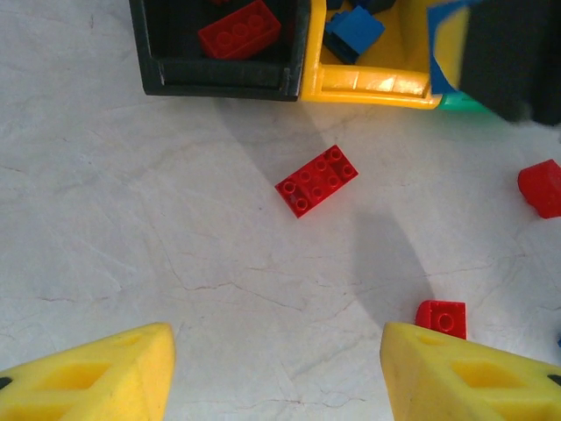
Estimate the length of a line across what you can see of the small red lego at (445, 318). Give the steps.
True size ≈ 3.6 cm
Opposite edges: (416, 316), (465, 320)
Size in the image = √((465 − 416)² + (320 − 316)²) = 49 px
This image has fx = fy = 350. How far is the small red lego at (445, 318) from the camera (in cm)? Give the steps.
Distance = focal length × true size / size in the image = 350 × 3.6 / 49 = 25.7 cm
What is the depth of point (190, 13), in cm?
30.7
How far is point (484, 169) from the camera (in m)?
0.321
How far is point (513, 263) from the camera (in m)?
0.306
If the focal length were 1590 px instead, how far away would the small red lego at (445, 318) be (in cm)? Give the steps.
Distance = focal length × true size / size in the image = 1590 × 3.6 / 49 = 116.8 cm
